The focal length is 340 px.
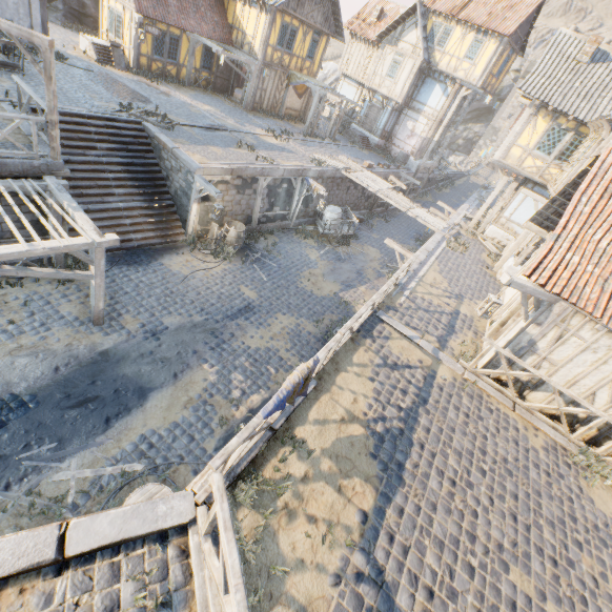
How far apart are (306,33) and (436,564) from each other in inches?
1108

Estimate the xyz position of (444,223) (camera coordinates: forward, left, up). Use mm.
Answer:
(18615, -7732, 4633)

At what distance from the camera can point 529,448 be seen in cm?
790

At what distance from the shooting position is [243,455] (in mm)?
5175

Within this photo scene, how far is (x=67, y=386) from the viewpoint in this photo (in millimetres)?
8475

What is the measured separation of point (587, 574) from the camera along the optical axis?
601 centimetres

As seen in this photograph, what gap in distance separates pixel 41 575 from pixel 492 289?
15888mm

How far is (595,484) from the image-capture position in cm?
762

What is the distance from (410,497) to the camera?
19.3 ft

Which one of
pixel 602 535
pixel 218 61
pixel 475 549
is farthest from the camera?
pixel 218 61

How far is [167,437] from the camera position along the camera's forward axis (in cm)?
842

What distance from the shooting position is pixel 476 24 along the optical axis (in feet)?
72.0

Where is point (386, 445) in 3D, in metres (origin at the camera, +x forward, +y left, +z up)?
(6.52, -1.55, -2.67)

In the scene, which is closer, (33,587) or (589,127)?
(33,587)

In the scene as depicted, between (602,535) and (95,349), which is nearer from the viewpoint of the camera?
(602,535)

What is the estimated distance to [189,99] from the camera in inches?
778

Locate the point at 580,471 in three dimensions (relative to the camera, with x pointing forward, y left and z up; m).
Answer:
(7.91, -6.46, -3.88)

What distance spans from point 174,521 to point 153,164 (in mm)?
14209

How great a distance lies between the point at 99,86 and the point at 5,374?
1436 centimetres

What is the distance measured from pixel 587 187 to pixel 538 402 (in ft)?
18.2

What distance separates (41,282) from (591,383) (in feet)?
50.7

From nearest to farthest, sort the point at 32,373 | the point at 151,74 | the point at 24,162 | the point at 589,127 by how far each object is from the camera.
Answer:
the point at 32,373 < the point at 24,162 < the point at 589,127 < the point at 151,74

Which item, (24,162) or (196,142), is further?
(196,142)
